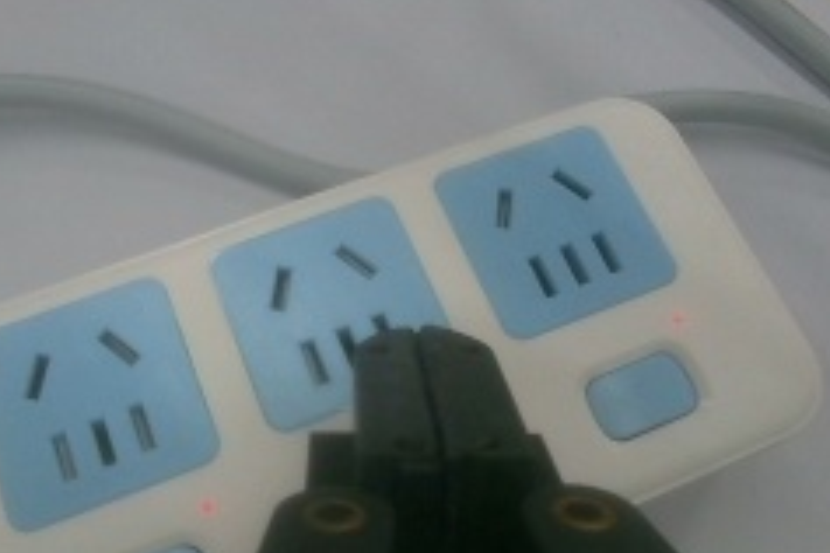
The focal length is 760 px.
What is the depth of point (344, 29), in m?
0.19
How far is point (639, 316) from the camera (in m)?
0.13
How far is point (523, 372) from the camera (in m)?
0.13
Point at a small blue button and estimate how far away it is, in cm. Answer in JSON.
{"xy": [642, 397], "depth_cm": 12.7}
